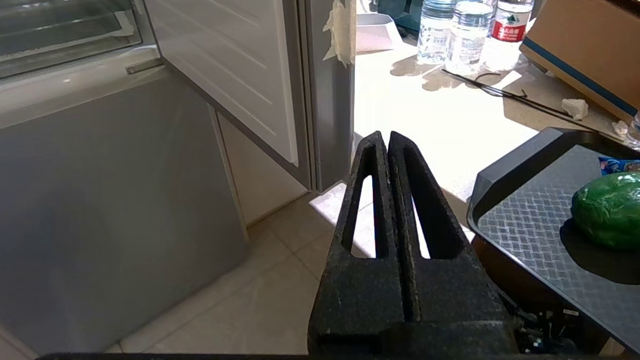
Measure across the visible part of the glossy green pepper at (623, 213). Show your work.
Real size ≈ 8.7 cm
Edge pixels: (623, 172), (623, 249)
Apparent size = 249 - 172 = 77 px
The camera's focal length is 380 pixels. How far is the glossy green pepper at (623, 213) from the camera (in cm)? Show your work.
Distance from the camera = focal length · real size / apparent size = 380 · 8.7 / 77 = 42.9 cm
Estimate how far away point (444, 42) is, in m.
0.76
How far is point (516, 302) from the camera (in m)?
1.18
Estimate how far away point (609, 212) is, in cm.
41.1
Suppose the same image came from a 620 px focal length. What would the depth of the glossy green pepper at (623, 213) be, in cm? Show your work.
Distance from the camera = focal length · real size / apparent size = 620 · 8.7 / 77 = 70.1 cm
